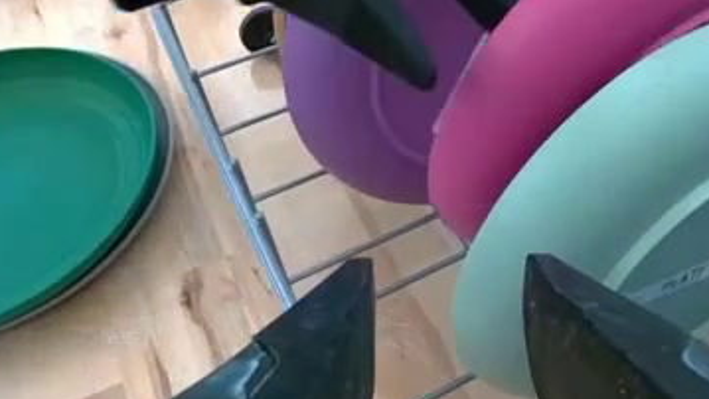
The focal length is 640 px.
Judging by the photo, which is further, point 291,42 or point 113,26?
point 113,26

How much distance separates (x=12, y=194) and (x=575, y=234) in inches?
16.58

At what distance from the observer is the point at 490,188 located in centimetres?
21.6

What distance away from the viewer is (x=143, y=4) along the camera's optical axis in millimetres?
224

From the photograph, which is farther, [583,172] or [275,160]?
[275,160]

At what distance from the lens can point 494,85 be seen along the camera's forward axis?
206mm

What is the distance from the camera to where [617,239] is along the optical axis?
0.20m

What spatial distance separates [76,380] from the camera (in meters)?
0.40

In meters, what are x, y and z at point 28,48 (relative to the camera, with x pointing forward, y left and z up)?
(0.539, 0.265, 0.124)

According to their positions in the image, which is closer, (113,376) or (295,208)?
(113,376)

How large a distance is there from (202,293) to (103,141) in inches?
6.20

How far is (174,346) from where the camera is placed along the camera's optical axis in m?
0.40

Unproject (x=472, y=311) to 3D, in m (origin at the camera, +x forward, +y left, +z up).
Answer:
(0.213, -0.040, -0.037)

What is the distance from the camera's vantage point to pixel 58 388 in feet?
1.30

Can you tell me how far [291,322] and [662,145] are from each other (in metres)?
0.16

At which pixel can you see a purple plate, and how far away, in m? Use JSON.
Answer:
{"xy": [374, 101], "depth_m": 0.306}

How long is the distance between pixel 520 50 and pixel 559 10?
1.7 centimetres

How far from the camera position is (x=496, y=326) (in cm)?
21.1
